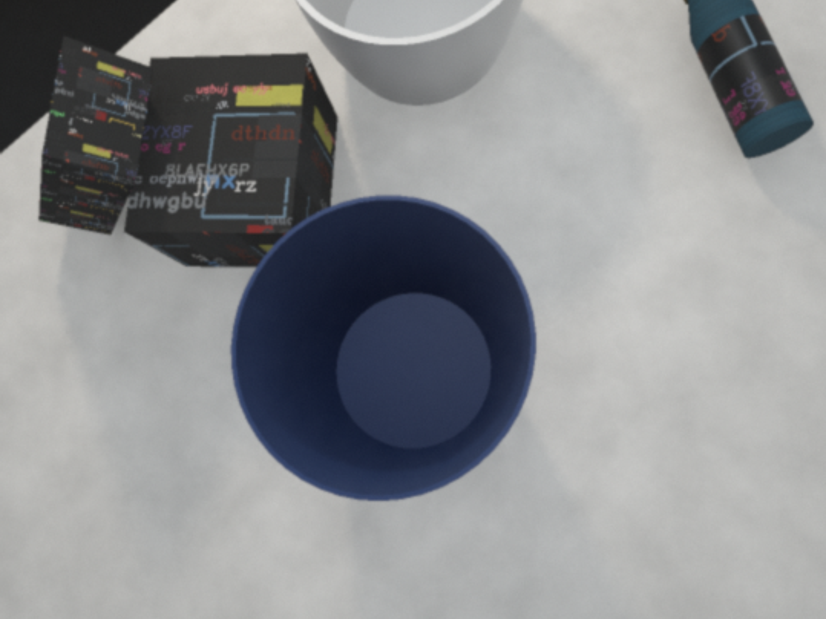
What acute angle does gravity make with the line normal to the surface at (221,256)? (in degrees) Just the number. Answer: 90
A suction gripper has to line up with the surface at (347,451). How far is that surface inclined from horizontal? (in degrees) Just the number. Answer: 80
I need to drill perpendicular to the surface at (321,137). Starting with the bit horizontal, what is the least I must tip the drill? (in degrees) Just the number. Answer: 0
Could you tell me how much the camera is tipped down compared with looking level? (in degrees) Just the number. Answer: 75
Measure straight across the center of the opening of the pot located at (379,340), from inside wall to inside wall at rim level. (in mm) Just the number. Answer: 144
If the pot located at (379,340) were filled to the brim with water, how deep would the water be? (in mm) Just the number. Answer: 120
